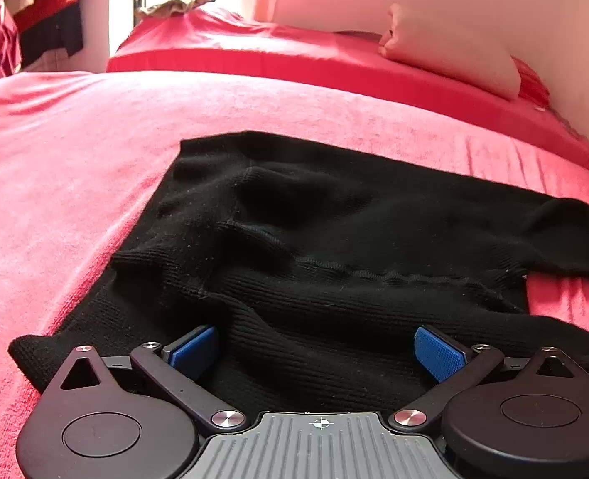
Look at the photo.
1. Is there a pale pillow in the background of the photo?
Yes, a pale pillow is visible in the background.
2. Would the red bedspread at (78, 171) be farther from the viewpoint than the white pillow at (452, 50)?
no
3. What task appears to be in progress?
Handling or folding a garment
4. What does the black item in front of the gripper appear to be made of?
Knitted fabric
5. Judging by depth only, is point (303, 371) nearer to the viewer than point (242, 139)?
yes
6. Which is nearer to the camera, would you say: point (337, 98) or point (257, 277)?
point (257, 277)
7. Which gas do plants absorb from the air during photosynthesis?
Carbon dioxide
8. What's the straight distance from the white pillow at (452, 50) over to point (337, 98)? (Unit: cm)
approx. 71.0 cm
